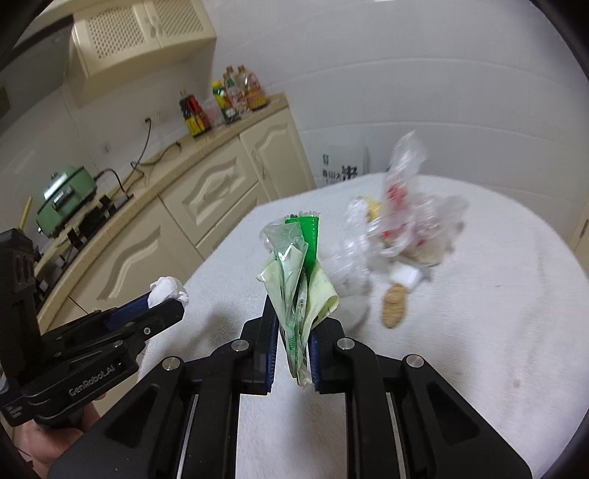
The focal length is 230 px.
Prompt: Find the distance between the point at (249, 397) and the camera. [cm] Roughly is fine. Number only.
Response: 15

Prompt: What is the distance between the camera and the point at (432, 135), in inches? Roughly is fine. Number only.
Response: 29

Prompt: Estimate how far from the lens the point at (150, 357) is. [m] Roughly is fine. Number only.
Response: 0.21

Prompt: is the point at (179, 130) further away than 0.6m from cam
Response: Yes

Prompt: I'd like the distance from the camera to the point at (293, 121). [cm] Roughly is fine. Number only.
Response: 102

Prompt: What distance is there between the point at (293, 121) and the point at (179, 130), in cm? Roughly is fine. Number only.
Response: 63

